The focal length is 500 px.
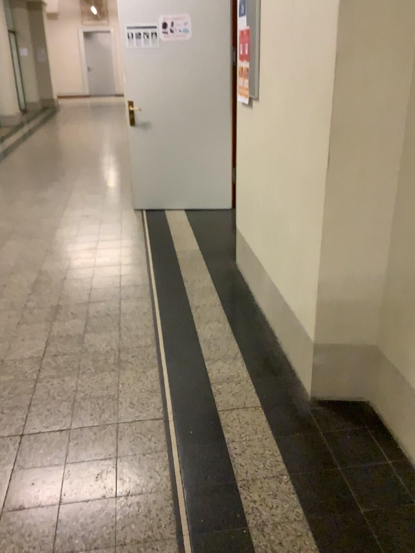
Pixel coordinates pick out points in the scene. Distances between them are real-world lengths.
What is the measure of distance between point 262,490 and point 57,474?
78cm

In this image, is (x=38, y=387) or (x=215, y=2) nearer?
(x=38, y=387)

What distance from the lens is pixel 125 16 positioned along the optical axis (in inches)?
178

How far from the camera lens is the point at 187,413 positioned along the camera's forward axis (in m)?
2.26

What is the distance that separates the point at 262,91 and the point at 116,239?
2108 millimetres

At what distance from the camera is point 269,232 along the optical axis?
2.79 m

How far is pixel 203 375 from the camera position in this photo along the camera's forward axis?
2.53 meters

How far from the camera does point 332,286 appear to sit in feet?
6.98

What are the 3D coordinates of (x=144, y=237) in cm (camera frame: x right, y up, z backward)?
(-56, 35, -443)

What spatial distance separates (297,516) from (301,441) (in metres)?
0.37

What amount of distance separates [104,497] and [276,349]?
1234 mm

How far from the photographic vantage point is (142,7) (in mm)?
4465

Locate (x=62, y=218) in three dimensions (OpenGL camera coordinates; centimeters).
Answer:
(-141, 56, -485)

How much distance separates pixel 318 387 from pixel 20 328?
176cm

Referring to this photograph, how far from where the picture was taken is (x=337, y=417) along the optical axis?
2.22 m

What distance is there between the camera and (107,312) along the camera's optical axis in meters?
3.15

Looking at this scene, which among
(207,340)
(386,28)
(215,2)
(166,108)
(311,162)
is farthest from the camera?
(166,108)

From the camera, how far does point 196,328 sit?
2.94 metres

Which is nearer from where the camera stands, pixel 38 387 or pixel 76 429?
pixel 76 429

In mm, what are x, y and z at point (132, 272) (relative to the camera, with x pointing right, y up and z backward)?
(-553, 30, -3716)

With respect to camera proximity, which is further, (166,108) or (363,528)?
(166,108)

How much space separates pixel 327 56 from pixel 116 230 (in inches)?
121

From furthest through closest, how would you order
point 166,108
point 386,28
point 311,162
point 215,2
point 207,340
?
1. point 166,108
2. point 215,2
3. point 207,340
4. point 311,162
5. point 386,28
